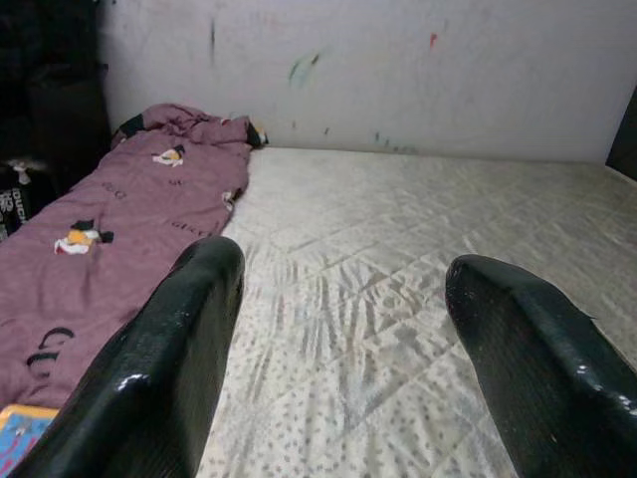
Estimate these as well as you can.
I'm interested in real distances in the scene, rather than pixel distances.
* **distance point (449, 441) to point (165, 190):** 829 mm
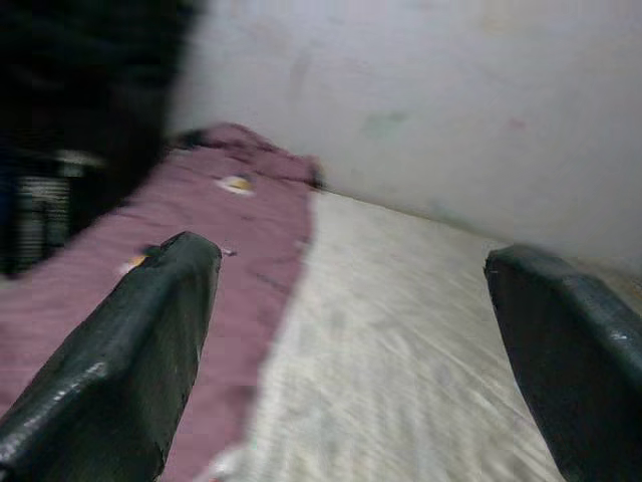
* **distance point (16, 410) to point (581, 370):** 84 mm
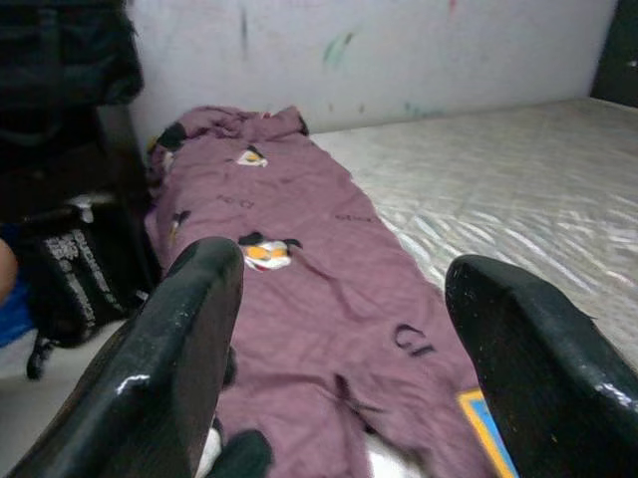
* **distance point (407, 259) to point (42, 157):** 802 mm
